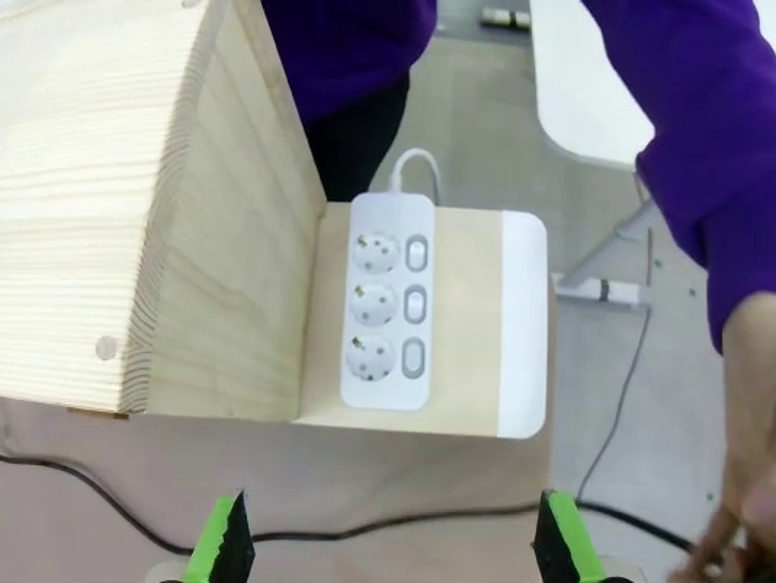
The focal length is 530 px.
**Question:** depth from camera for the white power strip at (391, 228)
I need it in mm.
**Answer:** Around 416 millimetres.

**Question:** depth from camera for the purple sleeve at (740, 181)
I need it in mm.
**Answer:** Around 196 millimetres.

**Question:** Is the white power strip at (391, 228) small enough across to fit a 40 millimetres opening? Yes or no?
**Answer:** No.

